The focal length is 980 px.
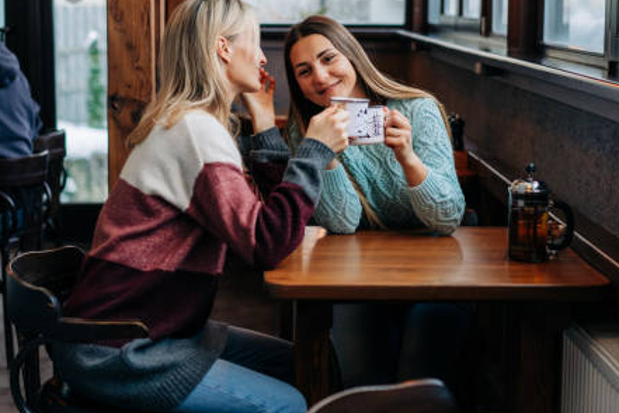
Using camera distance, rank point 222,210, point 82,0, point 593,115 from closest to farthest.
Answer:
point 222,210 < point 593,115 < point 82,0

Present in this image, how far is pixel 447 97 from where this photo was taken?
15.7 ft

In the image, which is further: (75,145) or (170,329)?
(75,145)

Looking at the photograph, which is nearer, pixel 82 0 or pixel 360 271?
pixel 360 271

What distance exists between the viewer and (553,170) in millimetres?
2715

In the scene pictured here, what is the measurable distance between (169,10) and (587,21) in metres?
3.68

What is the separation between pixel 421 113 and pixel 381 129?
436mm

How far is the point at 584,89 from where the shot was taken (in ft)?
6.96

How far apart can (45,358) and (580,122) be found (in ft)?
7.74

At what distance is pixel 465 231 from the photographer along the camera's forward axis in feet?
8.20

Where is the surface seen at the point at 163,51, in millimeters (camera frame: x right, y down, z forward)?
(-328, -349, 2210)

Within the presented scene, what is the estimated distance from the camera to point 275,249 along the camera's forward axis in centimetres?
199

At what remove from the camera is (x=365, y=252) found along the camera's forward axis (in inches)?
88.7

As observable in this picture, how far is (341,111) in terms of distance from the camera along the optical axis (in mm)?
2171

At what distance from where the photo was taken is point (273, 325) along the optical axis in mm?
4259

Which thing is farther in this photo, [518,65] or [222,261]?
[518,65]

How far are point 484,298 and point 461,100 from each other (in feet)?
8.49

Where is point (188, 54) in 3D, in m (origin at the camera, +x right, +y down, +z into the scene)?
(-0.26, -0.33, 2.14)

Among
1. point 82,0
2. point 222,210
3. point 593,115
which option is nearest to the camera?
point 222,210

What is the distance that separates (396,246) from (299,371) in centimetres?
42

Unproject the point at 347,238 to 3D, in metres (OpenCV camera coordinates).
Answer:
(0.09, 0.08, 2.44)

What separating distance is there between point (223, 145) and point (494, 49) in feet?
5.96

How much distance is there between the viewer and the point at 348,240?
2397 millimetres
